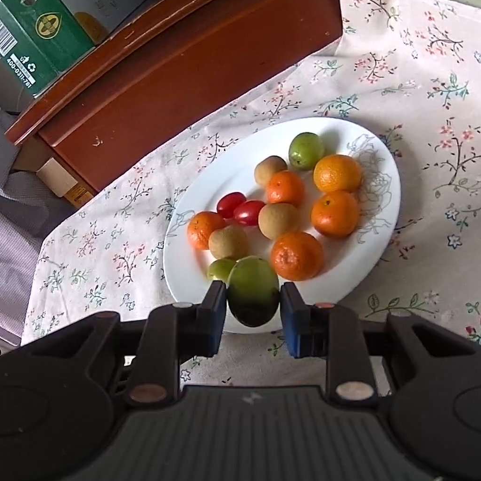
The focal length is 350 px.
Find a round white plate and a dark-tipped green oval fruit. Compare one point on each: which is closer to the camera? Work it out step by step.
Round white plate: pixel (348, 259), depth ~ 21.6 cm
Dark-tipped green oval fruit: pixel (254, 282), depth ~ 14.1 cm
Depths: 14.1 < 21.6
Answer: dark-tipped green oval fruit
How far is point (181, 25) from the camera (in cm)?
34.1
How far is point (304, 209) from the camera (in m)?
0.27
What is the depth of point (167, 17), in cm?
32.1
